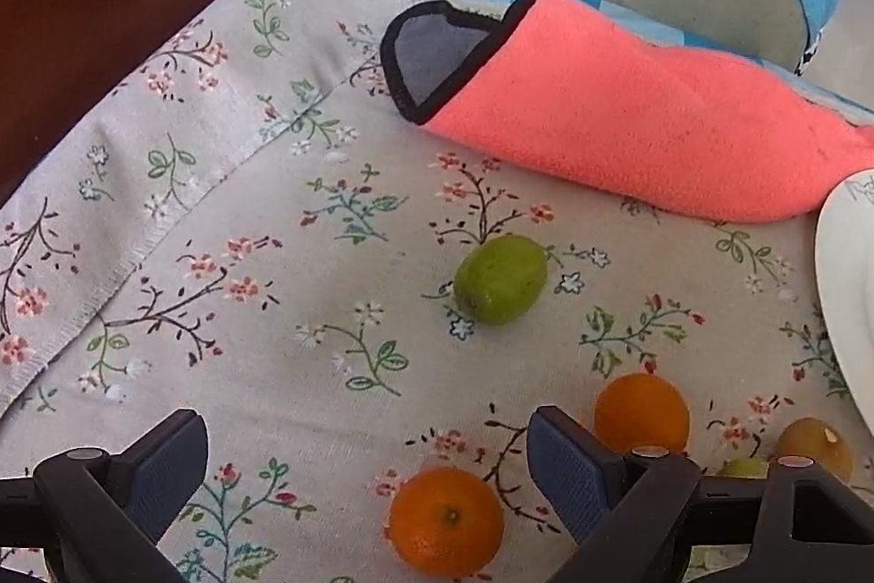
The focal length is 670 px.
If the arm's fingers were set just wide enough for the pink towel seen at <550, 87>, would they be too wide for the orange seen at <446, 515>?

Yes.

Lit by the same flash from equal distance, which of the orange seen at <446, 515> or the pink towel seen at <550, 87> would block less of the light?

The orange.

